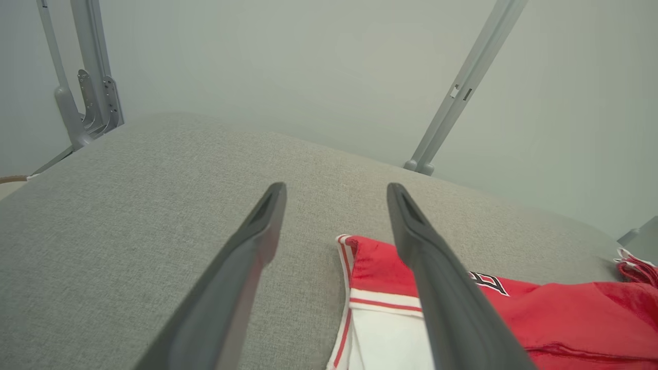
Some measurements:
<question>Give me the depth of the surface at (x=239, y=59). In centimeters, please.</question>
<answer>Roughly 59.3 centimeters from the viewpoint.</answer>
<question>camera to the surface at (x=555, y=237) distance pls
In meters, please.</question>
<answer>Roughly 0.438 meters.</answer>
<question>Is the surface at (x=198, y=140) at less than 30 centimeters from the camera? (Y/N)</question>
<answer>N</answer>
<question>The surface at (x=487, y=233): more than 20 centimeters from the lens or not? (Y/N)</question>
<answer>Y</answer>
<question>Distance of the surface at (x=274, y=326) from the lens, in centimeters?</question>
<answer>Estimated at 20.8 centimeters.</answer>
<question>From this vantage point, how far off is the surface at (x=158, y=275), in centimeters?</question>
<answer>21.3 centimeters or so.</answer>
